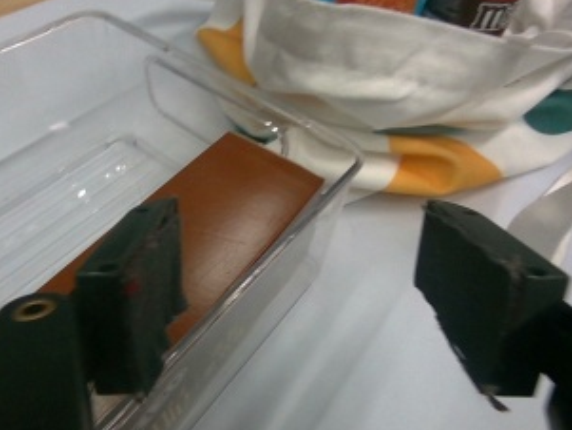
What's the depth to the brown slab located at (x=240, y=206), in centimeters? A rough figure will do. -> 15 centimeters
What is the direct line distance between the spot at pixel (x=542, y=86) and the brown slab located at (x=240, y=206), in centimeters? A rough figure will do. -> 21 centimeters
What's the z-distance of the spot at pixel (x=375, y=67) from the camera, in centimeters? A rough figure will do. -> 18 centimeters
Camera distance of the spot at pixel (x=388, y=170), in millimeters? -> 217 millimeters
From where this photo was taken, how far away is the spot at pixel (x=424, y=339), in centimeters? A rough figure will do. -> 19 centimeters
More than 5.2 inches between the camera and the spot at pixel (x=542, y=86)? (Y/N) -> Y
